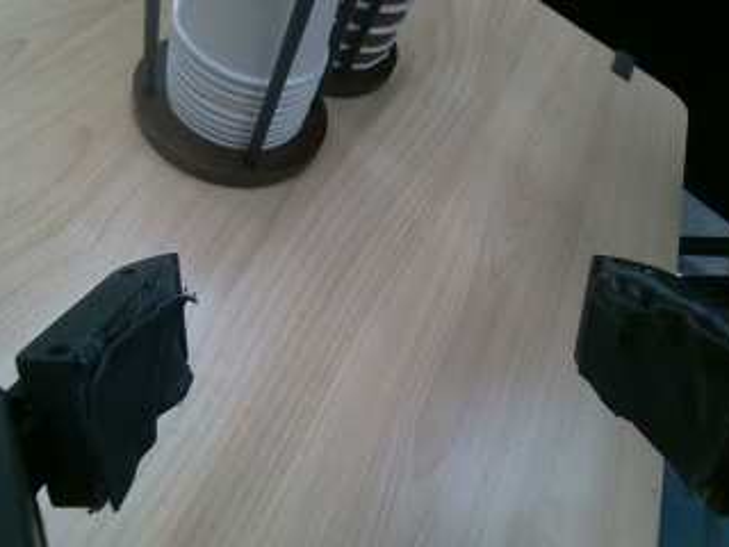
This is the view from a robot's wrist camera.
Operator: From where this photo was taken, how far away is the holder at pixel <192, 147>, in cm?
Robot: 24.4 cm.
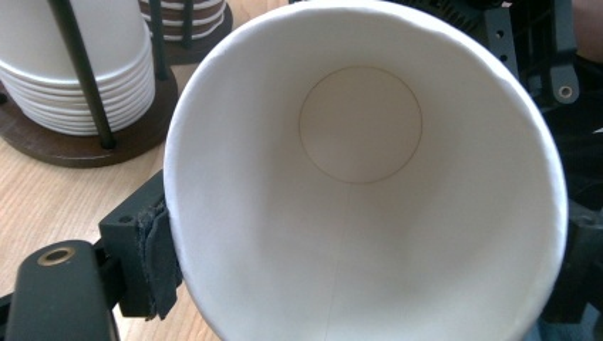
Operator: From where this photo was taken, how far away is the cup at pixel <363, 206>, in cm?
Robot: 12.7 cm.
